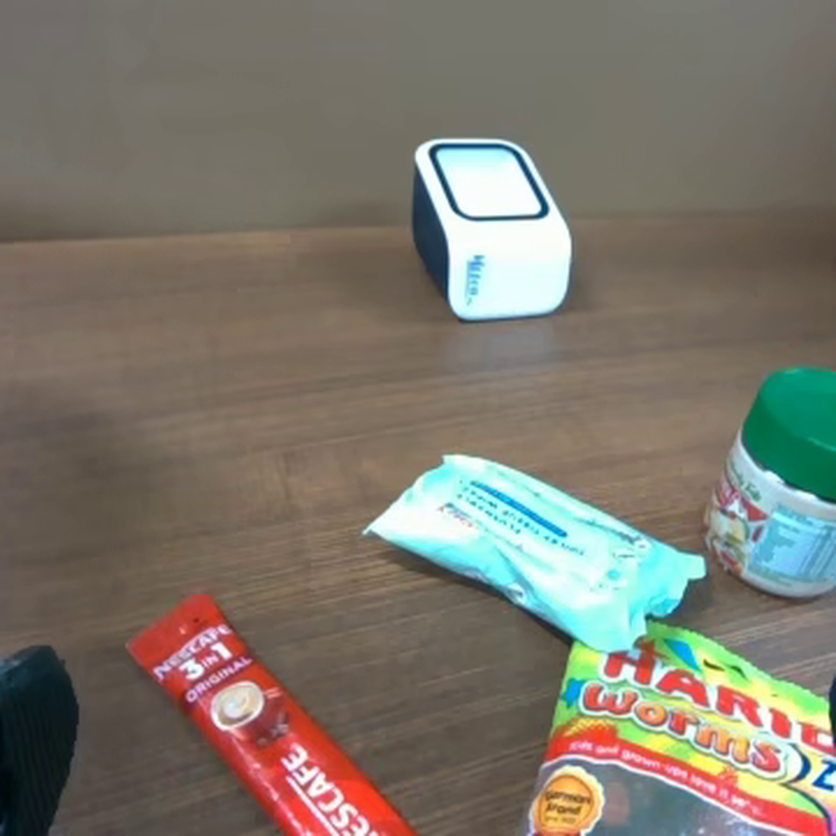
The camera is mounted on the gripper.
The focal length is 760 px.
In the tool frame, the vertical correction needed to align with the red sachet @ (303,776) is 14 centimeters down.
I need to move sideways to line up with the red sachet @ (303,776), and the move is 5 centimeters to the left.
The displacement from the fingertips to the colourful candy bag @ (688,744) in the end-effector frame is 7 centimeters to the right, 13 centimeters down and 10 centimeters forward.
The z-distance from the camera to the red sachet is 24 centimeters.
